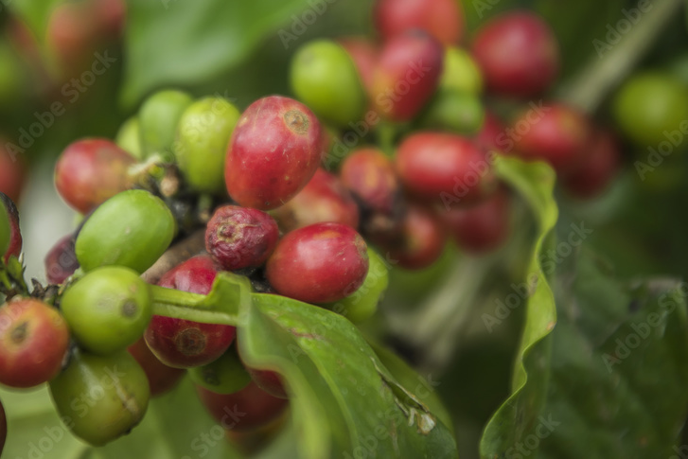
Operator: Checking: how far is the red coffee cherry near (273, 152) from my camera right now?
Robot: 0.16 meters
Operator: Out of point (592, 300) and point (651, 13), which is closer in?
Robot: point (592, 300)
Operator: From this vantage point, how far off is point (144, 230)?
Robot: 0.16 meters
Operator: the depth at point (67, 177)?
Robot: 0.18 meters
